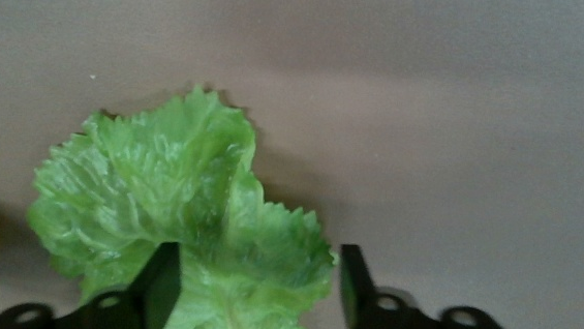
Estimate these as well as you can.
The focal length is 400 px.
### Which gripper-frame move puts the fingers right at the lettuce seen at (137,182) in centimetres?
left: 4.1 cm, then up: 4.0 cm, then back: 2.1 cm

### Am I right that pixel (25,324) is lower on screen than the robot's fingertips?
yes

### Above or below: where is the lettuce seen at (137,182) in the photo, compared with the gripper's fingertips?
above

